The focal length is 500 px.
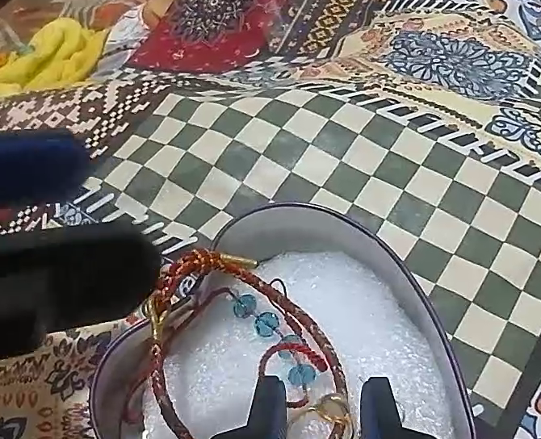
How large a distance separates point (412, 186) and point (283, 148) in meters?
0.057

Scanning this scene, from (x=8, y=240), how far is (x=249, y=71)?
0.384 meters

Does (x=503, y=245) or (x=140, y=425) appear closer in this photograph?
(x=140, y=425)

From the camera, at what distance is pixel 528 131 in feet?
0.671

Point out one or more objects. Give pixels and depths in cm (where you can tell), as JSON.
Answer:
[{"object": "heart-shaped tin", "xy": [429, 323], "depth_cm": 13.1}, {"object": "patchwork bedspread", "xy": [356, 166], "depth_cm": 20.4}, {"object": "red braided cord bracelet", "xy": [170, 408]}]

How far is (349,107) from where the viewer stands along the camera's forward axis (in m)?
0.219

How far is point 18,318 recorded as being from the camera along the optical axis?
7.1cm

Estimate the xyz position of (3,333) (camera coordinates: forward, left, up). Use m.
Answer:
(0.069, 0.042, -0.017)

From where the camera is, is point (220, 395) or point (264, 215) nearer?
point (220, 395)

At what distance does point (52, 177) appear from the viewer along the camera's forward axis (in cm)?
11.3

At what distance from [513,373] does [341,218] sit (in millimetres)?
78

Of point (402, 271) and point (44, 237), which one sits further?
point (402, 271)

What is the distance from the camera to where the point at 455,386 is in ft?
0.383

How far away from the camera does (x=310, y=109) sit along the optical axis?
22.0 centimetres

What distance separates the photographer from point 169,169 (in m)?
0.215

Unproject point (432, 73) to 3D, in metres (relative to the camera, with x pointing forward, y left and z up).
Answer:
(0.297, -0.101, 0.095)

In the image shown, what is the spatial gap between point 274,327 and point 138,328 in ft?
0.128

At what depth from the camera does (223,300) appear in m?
0.147
